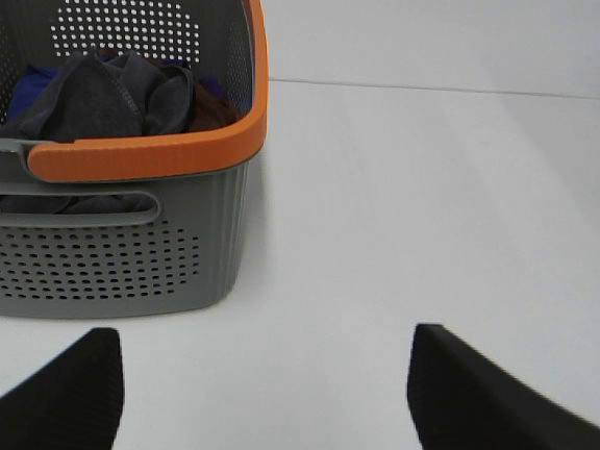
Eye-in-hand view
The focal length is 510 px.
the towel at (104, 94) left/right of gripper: left
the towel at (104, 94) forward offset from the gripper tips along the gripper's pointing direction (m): 0.36
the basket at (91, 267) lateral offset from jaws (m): left: 0.12
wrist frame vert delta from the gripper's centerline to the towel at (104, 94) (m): up: 0.02
